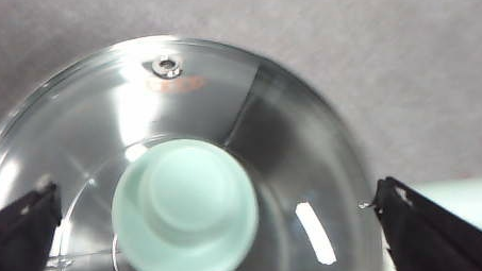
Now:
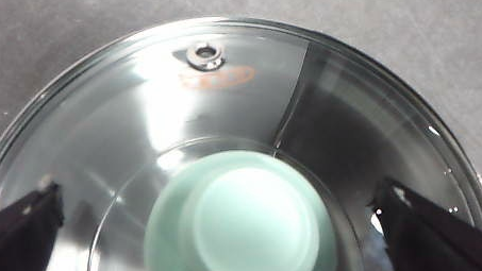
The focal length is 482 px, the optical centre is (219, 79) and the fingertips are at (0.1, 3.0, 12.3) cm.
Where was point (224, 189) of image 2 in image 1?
[173, 161]
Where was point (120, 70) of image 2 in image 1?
[97, 76]
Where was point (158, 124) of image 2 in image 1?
[126, 121]
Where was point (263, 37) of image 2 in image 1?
[215, 55]
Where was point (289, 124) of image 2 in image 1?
[238, 129]
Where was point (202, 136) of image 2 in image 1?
[163, 133]
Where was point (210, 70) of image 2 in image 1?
[170, 78]
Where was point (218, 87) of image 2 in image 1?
[177, 92]
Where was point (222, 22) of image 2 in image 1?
[182, 42]
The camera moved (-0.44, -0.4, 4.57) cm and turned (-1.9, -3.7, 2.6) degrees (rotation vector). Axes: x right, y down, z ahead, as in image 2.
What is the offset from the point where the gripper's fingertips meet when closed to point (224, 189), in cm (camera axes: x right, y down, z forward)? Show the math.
Match in image 1: (173, 161)
Lens distortion: small
Without the rotation = (173, 161) rotated by (1.9, 3.7, -2.6) degrees = (208, 146)
Disparity in y = 146 - 189 = -43 px
Pixels from centre = 146 - 79 = 67 px
Depth = (focal length · move down - pixels from centre · move ahead) / disparity = (482 · (-0.4) - 67 · 4.57) / (-43) = (-192.8 - 306.19) / (-43) = -498.99 / (-43) = 11.6 cm
Right of the camera = (x - centre x) · depth / focal length = (224 - 219) · 11.6 / 482 = 0.1 cm
Down from the camera = (y - centre y) · depth / focal length = (189 - 79) · 11.6 / 482 = 2.6 cm
From the fingertips = (right, down, depth) - fingertips = (0.1, 2.6, 11.6) - (0.1, 3.0, 12.3) = (0.0, -0.4, -0.7) cm
Between the fingers? yes
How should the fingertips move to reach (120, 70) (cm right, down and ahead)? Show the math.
Match in image 1: (97, 76)
Lens distortion: small
Without the rotation = (97, 76) rotated by (1.9, 3.7, -2.6) degrees = (129, 65)
Disparity in x = 129 - 120 = 9 px, too small to triangulate
Estimated depth ≈ 16.6 cm
Right of the camera = (x - centre x) · depth / focal length = (120 - 219) · 16.6 / 482 = -3.4 cm
Down from the camera = (y - centre y) · depth / focal length = (70 - 79) · 16.6 / 482 = -0.3 cm
From the fingertips = (right, down, depth) - fingertips = (-3.4, -0.3, 16.6) - (0.1, 3.0, 12.3) = (-3.5, -3.3, 4.3) cm
Between the fingers? no
